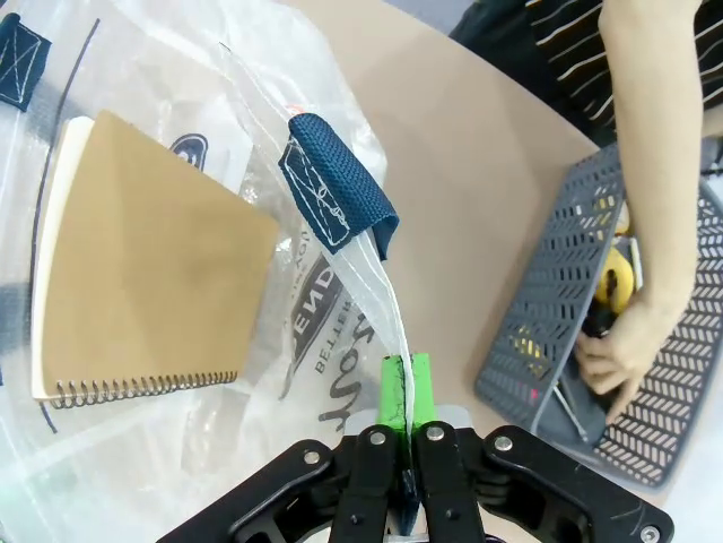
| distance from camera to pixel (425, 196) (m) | 0.375 |
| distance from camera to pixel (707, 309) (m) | 0.314 |
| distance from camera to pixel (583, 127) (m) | 0.429 |
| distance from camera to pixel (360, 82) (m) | 0.376 |
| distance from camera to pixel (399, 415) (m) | 0.115 |
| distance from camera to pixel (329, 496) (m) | 0.094 |
